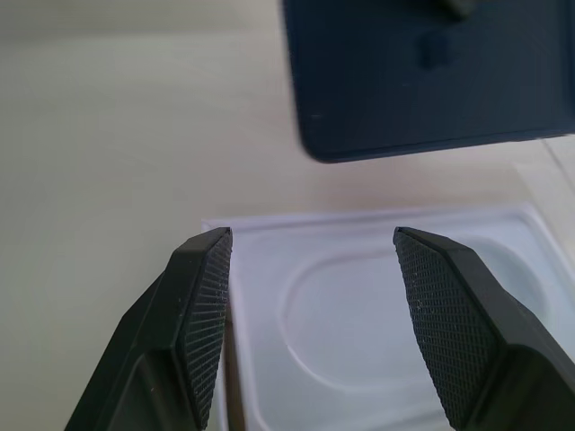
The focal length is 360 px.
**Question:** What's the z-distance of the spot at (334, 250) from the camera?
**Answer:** Somewhere near 17.8 centimeters.

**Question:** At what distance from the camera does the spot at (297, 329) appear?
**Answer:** It's about 15.7 centimeters away.

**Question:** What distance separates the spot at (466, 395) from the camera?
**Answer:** Close to 6.4 centimeters.

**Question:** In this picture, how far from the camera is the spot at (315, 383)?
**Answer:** That's 14.8 centimeters.

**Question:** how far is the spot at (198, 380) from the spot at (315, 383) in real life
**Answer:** Roughly 9.6 centimeters.

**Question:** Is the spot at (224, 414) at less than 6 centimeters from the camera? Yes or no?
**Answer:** no

